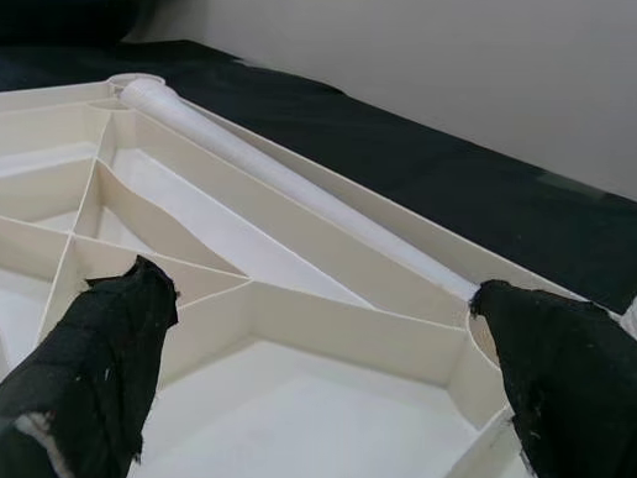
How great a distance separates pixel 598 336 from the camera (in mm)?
74

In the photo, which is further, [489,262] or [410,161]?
[410,161]

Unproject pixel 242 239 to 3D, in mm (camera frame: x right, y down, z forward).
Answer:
(-44, 0, 299)

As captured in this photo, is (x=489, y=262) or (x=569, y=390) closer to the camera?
(x=569, y=390)

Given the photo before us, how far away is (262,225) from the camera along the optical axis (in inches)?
12.14

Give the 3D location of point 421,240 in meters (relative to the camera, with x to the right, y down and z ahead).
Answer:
(0.059, 0.001, 0.292)

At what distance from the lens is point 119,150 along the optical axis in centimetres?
38.6

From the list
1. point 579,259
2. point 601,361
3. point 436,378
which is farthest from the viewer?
point 579,259

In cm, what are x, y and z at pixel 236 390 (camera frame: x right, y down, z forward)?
(-3.5, 6.5, 21.7)

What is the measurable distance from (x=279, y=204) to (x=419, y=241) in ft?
0.273

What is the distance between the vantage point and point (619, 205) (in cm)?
45.1

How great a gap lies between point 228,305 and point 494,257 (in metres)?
0.141

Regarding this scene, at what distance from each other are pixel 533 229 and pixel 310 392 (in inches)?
9.59

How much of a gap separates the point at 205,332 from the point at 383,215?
0.131m

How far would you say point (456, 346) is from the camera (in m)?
0.216

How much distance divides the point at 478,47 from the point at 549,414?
528 mm

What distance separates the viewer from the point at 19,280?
0.783ft

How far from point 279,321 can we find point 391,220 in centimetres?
10.3

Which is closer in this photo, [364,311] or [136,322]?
[136,322]

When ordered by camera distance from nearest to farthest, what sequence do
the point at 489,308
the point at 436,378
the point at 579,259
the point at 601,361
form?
the point at 601,361 → the point at 489,308 → the point at 436,378 → the point at 579,259

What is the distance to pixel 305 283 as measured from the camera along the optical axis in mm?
272

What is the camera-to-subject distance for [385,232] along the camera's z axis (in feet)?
0.938

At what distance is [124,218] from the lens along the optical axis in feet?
1.023
